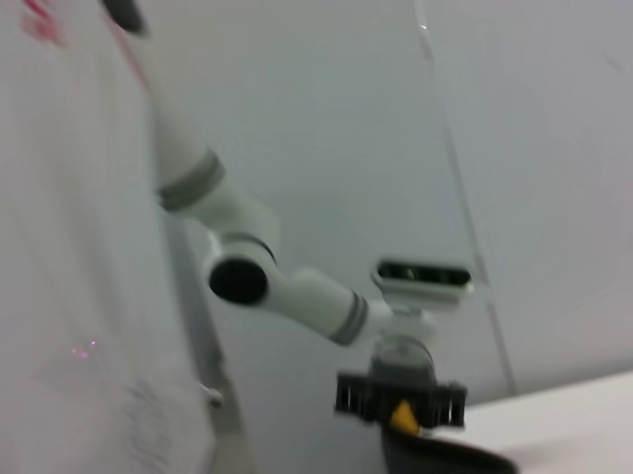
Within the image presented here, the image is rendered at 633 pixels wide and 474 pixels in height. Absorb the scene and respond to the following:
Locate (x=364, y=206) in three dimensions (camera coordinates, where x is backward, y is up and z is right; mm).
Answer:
(-839, 45, 58)

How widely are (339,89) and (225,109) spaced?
0.531 feet

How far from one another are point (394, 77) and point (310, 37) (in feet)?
0.41

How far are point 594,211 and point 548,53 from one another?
0.723ft

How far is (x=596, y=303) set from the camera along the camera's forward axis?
2.739 ft

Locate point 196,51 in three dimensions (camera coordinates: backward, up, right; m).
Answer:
(-0.829, 0.258, -0.174)

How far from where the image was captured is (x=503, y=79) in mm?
803

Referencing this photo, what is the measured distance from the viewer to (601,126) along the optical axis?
0.80 meters

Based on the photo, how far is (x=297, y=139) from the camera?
2.736ft

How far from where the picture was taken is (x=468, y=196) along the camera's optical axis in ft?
2.71

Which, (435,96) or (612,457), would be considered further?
(435,96)

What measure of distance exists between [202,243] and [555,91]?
20.65 inches

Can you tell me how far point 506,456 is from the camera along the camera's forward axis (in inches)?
27.11

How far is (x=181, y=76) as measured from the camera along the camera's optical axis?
0.83 metres

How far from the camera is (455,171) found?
824mm

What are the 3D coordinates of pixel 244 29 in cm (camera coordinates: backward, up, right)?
(-81.8, 28.5, -10.6)

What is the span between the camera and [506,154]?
81.6cm

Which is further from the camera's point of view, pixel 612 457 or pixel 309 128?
pixel 309 128

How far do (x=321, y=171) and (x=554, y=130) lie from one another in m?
0.32

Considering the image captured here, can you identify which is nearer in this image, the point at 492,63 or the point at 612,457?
the point at 612,457

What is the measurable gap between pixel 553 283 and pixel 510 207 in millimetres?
122
